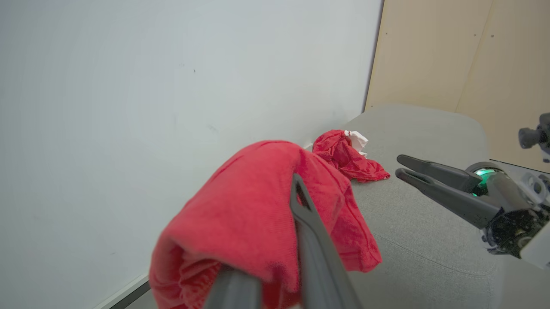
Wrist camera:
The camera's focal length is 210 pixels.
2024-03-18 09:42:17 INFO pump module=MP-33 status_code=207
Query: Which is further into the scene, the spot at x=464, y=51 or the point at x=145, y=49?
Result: The spot at x=464, y=51
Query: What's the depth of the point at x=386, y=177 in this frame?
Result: 51.8 cm
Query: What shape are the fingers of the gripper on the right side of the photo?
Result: Long and narrow
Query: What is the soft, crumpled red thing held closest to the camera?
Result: A piece of red cloth
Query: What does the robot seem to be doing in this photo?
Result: It seems to be picking up or handling pieces of fabric.
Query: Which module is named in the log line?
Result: The module named in the log line is MP-33.
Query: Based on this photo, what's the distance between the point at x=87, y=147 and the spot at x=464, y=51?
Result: 164.9 cm
